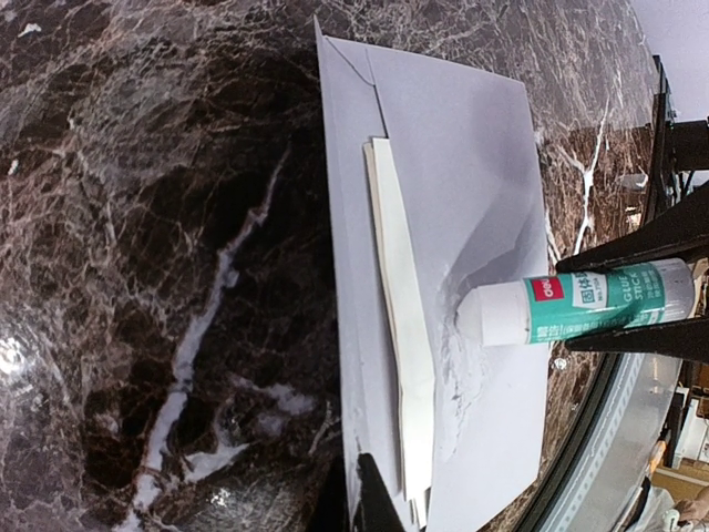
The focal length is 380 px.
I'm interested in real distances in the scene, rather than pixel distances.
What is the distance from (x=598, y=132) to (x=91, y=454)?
312mm

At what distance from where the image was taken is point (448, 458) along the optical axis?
0.450 feet

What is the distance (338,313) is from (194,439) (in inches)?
2.11

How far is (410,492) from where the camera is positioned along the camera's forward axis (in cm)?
12.7

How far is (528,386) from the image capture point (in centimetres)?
16.7

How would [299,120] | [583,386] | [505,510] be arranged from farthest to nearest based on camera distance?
[583,386]
[505,510]
[299,120]

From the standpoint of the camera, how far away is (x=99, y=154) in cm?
7.2

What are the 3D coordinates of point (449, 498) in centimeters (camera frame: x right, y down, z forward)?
(4.6, 10.1, 14.1)

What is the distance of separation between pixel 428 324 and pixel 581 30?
0.257 meters

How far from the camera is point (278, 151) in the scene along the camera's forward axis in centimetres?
9.6

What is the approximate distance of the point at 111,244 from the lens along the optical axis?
0.248 ft

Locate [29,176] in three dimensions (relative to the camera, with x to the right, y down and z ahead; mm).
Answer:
(-71, -20, 64)

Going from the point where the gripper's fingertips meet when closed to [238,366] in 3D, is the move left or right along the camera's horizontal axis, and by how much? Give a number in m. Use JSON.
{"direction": "left", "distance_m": 0.030}

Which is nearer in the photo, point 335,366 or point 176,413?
point 176,413

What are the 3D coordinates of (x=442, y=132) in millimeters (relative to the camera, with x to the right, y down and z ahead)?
(35, -48, 126)

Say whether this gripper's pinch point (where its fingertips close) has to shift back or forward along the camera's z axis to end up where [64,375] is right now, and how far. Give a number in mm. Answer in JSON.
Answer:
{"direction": "back", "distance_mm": 22}

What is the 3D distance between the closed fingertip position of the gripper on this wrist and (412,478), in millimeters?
48

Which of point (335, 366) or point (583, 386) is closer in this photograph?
point (335, 366)

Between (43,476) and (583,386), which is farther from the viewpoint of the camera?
(583,386)

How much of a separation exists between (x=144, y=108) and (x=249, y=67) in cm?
3.0

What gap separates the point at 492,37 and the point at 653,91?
1.315ft

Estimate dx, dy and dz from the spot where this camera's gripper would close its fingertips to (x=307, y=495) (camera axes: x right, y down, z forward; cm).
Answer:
(-1.5, 1.9, 1.4)

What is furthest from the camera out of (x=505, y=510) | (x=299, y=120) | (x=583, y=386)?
(x=583, y=386)

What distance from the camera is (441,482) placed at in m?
0.137

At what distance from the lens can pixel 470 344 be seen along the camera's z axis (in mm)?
138

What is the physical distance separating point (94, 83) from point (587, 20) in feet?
1.090

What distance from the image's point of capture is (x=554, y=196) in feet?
0.571
